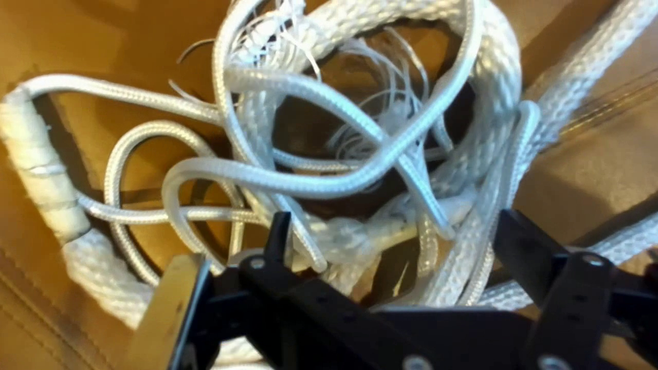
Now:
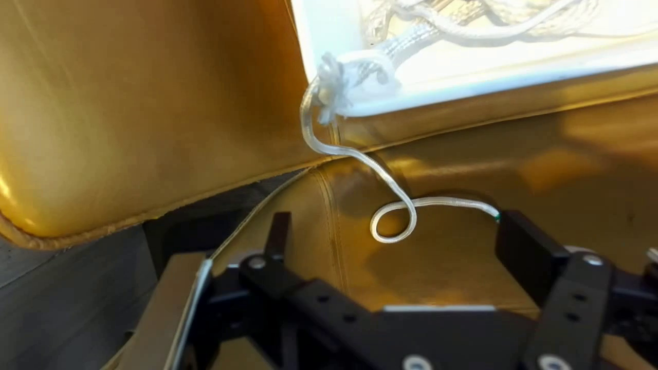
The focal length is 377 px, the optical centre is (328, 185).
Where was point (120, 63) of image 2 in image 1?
out of view
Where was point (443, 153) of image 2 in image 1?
out of view
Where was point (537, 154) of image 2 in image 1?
out of view
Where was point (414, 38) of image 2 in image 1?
out of view
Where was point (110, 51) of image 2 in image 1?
out of view
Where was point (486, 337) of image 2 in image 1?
on the gripper
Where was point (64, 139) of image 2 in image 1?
out of view
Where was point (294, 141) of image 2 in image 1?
out of view
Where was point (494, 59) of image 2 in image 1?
out of view
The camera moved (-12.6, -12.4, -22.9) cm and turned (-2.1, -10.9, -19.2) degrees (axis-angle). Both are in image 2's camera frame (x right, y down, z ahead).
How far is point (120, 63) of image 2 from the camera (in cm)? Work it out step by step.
In image 1: out of view, so can't triangulate
Depth ≈ 18.3 cm
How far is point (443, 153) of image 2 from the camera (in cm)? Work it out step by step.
In image 1: out of view, so can't triangulate
Depth ≈ 36.1 cm
